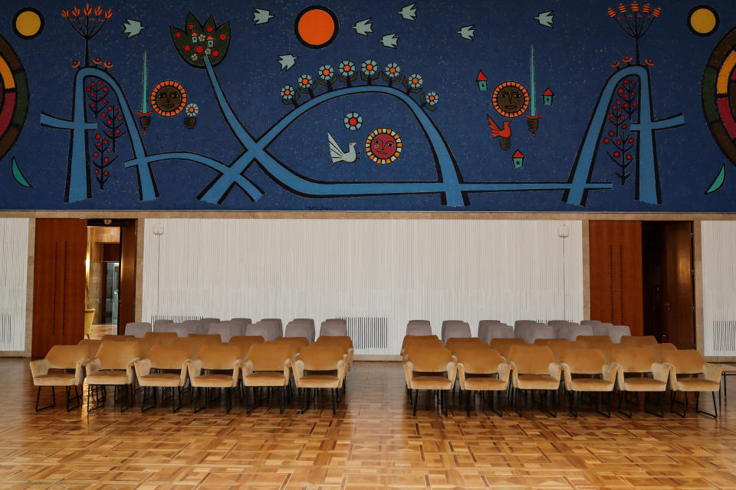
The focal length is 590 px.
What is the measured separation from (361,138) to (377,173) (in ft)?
2.94

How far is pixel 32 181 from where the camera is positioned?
13.9 m

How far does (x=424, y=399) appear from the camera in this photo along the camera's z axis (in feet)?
28.0

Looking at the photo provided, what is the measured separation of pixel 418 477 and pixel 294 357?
3.36 metres

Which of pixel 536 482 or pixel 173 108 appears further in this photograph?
pixel 173 108

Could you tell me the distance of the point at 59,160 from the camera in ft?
45.6

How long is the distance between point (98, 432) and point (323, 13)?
10841 millimetres

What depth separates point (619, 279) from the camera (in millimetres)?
13844

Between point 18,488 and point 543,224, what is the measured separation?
453 inches

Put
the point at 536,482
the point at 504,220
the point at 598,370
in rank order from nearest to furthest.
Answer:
the point at 536,482
the point at 598,370
the point at 504,220

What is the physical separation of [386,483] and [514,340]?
484cm

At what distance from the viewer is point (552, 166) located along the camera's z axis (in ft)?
45.4

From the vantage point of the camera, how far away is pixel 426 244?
13633 mm

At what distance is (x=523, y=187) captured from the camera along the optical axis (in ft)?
45.3

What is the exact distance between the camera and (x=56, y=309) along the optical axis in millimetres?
13789

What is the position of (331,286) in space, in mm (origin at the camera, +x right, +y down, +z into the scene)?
(-833, 956, 13602)

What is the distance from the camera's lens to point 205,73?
1400cm

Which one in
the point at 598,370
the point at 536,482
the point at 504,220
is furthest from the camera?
the point at 504,220

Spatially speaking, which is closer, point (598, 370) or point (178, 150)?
point (598, 370)

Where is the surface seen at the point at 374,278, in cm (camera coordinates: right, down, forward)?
(15, 76, 1357)

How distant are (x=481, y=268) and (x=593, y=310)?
9.16ft

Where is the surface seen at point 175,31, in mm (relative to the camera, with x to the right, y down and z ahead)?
(-4566, -5056, 14078)

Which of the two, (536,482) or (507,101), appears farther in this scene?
(507,101)
